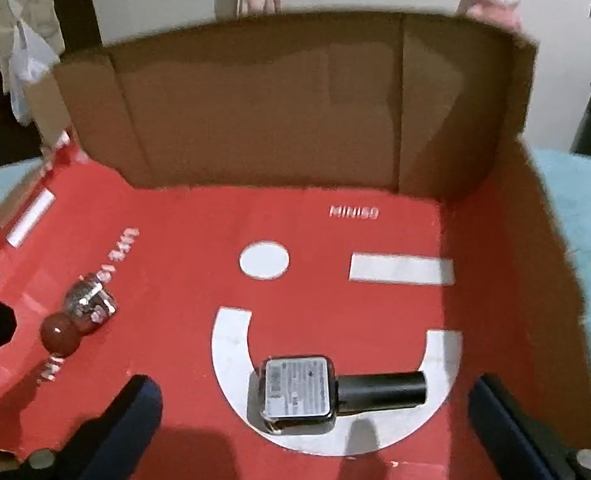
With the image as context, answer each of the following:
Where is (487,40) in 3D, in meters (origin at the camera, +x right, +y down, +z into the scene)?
(0.113, -0.123, 0.189)

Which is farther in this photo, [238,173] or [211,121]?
[238,173]

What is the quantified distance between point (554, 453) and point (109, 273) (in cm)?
27.8

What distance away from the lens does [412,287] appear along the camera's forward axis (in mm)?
224

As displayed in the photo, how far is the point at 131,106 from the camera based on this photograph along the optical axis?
279 millimetres

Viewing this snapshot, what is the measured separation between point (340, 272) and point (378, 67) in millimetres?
132

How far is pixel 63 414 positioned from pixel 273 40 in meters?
0.260

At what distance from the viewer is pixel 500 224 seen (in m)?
0.218

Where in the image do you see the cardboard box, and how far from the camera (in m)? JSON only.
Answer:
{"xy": [552, 235], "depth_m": 0.141}

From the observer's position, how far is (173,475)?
0.497 feet

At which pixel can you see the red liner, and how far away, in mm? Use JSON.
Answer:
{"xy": [187, 235], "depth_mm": 278}

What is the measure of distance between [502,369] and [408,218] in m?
0.132

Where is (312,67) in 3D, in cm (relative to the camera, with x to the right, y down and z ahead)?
(1.0, -11.2, 23.3)

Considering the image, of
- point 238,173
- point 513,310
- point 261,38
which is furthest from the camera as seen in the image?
point 238,173

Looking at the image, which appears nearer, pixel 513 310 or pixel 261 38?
pixel 513 310

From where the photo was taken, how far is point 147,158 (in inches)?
12.27

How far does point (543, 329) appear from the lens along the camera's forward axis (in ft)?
0.461

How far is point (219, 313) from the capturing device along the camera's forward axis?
0.723ft

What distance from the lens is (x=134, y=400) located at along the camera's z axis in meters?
0.088

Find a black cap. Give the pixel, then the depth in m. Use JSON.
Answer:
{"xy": [383, 392], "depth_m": 0.160}
